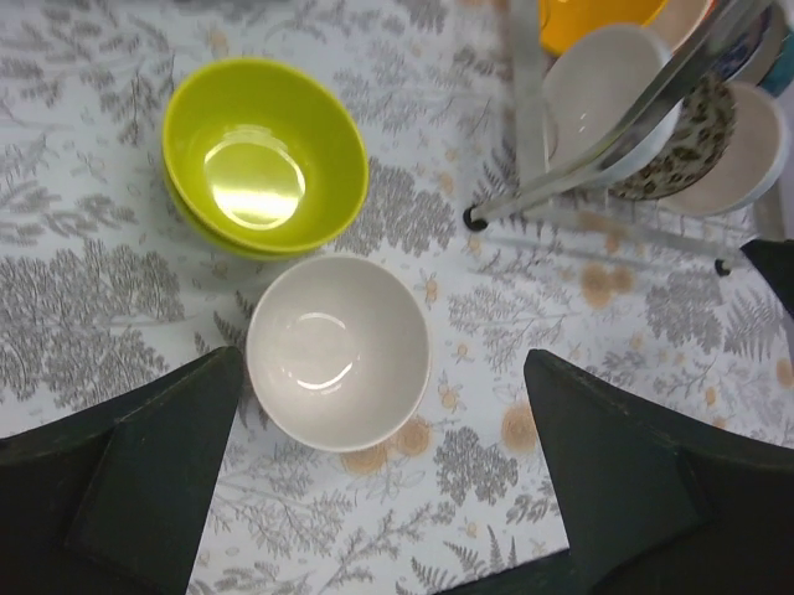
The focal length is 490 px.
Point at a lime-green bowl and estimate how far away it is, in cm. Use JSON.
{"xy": [266, 154], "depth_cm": 30.4}
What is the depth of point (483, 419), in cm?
39.9
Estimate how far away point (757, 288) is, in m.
0.632
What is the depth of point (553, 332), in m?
0.449
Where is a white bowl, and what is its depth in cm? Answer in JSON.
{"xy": [338, 346], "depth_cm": 34.9}
